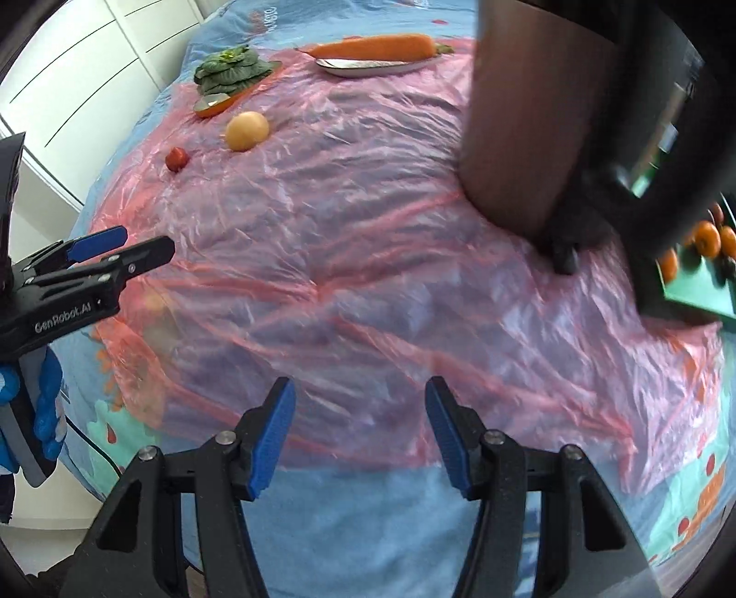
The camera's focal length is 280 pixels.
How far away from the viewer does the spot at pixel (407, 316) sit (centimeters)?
16 cm
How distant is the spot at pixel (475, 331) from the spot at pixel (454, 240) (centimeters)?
6 cm
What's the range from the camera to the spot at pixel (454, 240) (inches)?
7 in
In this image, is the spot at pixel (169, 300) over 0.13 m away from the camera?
yes
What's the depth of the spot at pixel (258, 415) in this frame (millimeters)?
88 mm
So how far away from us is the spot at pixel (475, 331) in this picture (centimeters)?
14 cm
